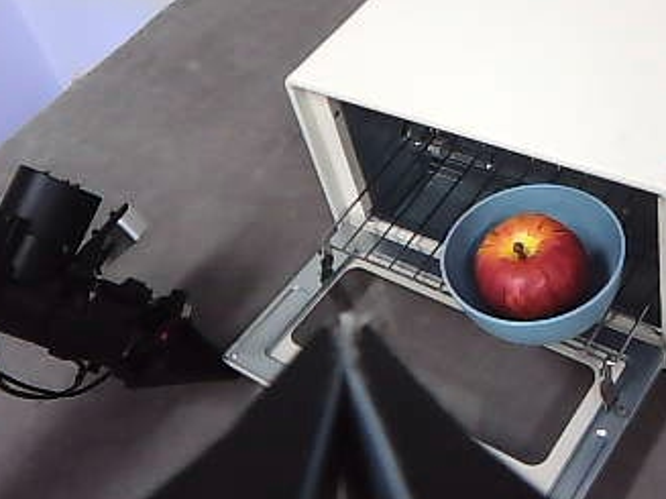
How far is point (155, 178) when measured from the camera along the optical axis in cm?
94.8

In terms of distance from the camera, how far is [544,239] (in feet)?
1.923

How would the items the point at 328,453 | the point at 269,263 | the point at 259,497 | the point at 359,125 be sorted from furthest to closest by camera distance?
1. the point at 269,263
2. the point at 359,125
3. the point at 328,453
4. the point at 259,497

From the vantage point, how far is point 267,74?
1026mm

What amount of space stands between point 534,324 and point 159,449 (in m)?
0.325

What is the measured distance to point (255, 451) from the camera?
93 mm

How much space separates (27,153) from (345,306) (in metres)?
0.455

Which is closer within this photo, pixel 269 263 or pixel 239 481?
pixel 239 481

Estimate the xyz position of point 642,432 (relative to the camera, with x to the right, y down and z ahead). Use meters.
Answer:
(0.214, 0.126, 0.646)

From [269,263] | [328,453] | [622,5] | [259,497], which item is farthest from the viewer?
[269,263]

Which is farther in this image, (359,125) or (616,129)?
(359,125)

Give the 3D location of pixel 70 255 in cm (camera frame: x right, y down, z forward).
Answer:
(-18.2, 0.4, 64.2)

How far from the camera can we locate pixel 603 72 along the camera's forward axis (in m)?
0.592

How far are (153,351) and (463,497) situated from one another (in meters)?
0.642

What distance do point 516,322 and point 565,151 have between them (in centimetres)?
10.9

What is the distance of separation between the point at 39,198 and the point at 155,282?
249 millimetres

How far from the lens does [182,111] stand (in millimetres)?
1017

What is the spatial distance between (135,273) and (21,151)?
0.888 feet

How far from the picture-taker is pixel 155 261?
86.8 centimetres

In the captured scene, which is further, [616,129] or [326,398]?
[616,129]

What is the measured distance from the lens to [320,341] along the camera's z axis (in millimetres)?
123

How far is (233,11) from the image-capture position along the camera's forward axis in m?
1.134

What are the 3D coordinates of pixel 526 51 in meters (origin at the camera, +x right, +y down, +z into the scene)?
(0.134, -0.137, 0.624)
